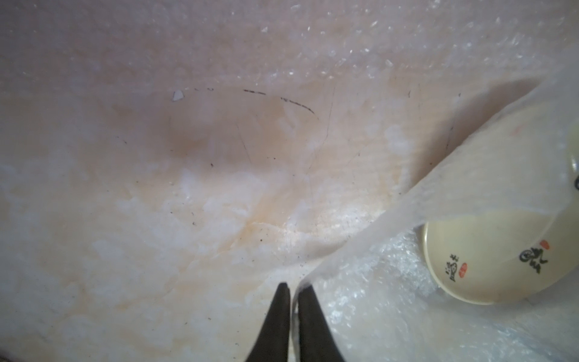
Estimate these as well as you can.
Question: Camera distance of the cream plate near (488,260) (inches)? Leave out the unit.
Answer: 6.9

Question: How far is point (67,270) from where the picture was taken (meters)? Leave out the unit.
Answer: 0.155

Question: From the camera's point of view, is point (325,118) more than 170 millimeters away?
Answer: No.

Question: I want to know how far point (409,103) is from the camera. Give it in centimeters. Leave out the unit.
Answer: 13.8

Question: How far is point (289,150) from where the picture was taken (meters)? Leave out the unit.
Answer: 0.141

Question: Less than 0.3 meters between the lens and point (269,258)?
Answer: Yes.

